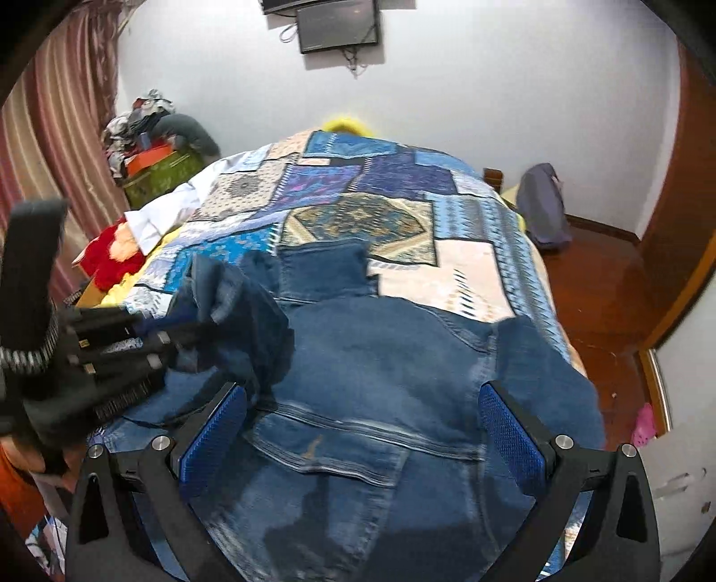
how much further is pixel (488, 323) than the bunched sleeve at (241, 313) from the cam
Use cm. Return JSON.
Answer:
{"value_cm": 4.9}
Which lies at the greater depth: pixel (237, 94) or pixel (535, 458)? Return JSON.
Answer:
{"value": "pixel (237, 94)"}
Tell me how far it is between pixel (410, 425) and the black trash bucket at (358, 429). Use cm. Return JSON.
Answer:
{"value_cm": null}
Does this frame include the blue denim jacket? Return JSON.
Answer:
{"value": true}
Give a pixel on a patchwork quilt, and its distance along the optical axis in cm. Return JSON.
Answer:
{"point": [358, 215], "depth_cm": 41.4}
At which pixel can you see a grey bag, and how far away, in cm? Return JSON.
Answer:
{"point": [544, 210], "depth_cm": 113.0}
How much more depth does pixel (594, 353) have than pixel (300, 487)? Use cm. Return JSON.
Answer:
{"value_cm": 62.9}
